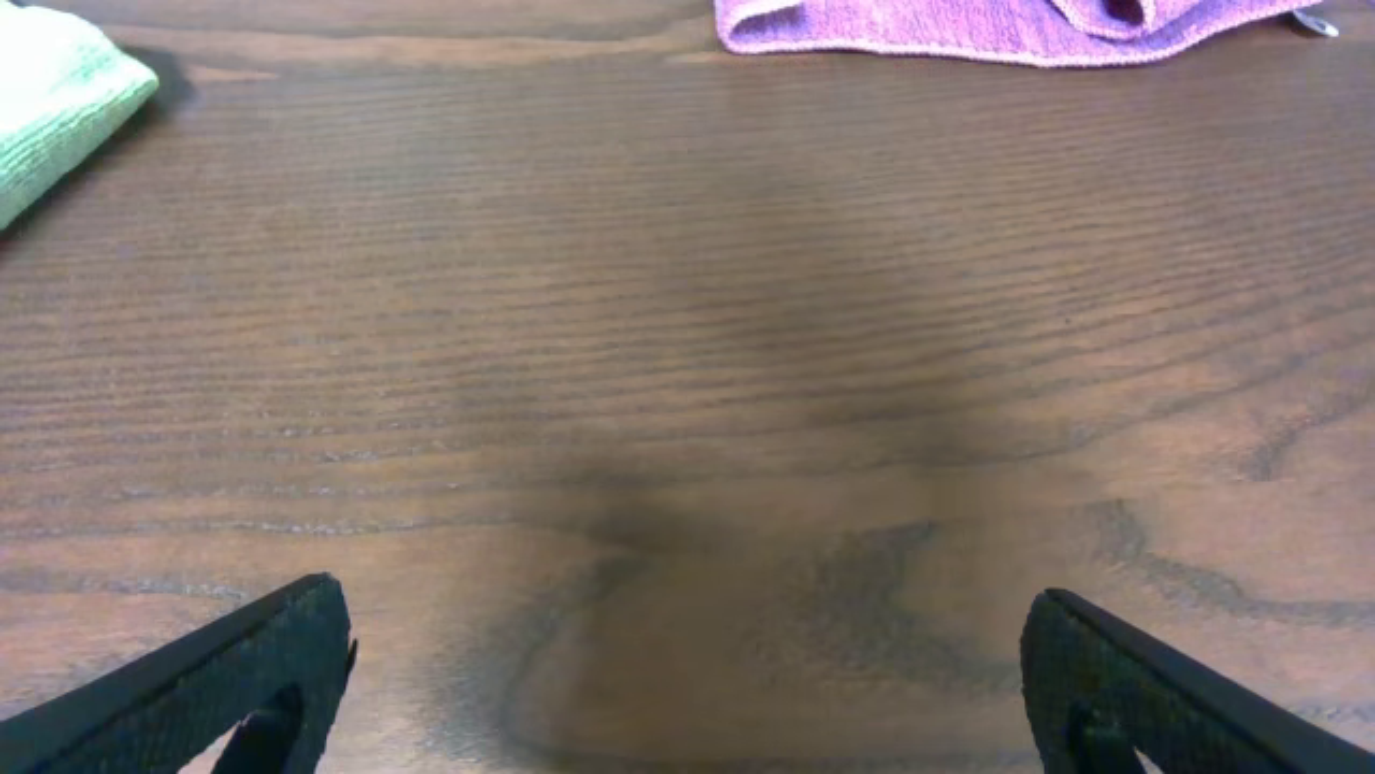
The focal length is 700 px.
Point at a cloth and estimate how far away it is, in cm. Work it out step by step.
Position in the image: (1047, 33)
Opposite edges: (718, 33), (1214, 33)
Size in pixels = 1214 - 718 = 496 px
Actual size ≈ 19.7 cm
Depth = focal length · actual size / size in pixels = 700 · 19.7 / 496 = 27.8 cm
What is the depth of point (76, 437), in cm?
18.0
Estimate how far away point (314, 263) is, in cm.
20.9
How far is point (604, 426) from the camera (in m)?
0.191
